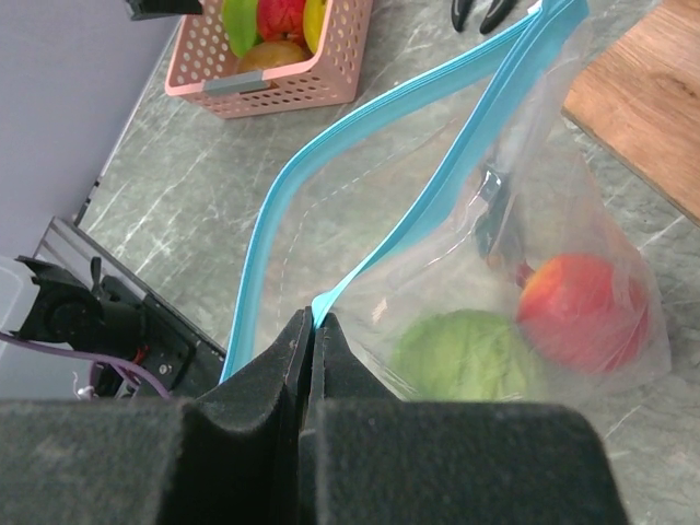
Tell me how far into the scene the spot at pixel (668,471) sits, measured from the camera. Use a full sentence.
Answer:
The distance between the lens and the spot at pixel (668,471) is 29.9 cm.
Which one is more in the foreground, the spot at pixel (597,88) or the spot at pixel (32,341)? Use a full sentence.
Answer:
Comparing how far the spot at pixel (597,88) and the spot at pixel (32,341) are from the camera, the nearer is the spot at pixel (597,88).
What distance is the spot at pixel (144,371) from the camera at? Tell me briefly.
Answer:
The depth of the spot at pixel (144,371) is 51.8 cm.
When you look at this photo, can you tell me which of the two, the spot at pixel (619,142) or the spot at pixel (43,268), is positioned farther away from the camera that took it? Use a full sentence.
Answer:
Between the spot at pixel (619,142) and the spot at pixel (43,268), the more distant from the lens is the spot at pixel (43,268).
